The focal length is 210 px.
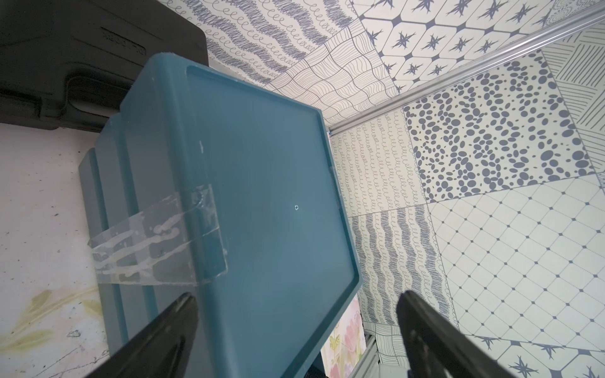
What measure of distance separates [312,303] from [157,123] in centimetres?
16.3

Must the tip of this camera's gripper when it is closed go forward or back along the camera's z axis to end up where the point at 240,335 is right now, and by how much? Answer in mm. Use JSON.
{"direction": "forward", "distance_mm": 22}

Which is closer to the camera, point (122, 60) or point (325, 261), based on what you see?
point (325, 261)

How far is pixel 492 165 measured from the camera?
58.9 cm

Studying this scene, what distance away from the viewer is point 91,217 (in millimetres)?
217

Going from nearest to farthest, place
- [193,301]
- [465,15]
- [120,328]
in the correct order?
[193,301], [120,328], [465,15]

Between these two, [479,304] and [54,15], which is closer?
[54,15]

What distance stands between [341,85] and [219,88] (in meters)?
0.546

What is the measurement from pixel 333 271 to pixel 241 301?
113mm

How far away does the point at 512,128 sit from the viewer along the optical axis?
22.44 inches

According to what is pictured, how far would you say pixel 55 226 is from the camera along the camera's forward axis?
0.219 meters

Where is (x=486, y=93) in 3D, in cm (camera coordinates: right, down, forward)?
(54.2, -24.3, 60.8)

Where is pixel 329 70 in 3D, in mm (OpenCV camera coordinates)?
(79, -276, 549)

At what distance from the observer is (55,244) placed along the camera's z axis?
0.710 ft

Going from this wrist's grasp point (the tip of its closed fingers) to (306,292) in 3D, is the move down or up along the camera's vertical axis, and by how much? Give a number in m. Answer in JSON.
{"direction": "down", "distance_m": 0.031}

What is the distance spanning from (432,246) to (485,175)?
9.46 inches

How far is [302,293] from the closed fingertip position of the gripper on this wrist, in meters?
0.078

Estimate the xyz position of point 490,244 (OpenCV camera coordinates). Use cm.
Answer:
(52.4, 15.5, 57.8)

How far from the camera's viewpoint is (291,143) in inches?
7.97

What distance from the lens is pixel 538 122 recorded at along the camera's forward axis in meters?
0.540

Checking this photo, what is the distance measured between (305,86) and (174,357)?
2.002 feet

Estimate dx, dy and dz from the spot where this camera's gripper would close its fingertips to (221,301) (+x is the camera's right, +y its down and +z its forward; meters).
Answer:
(-0.040, 0.007, 0.016)

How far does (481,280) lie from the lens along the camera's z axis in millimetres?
584

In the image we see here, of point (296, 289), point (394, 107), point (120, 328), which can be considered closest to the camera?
point (296, 289)

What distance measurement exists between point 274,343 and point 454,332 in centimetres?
10.5

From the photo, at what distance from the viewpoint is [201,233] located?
11.0 centimetres

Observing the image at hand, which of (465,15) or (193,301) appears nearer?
(193,301)
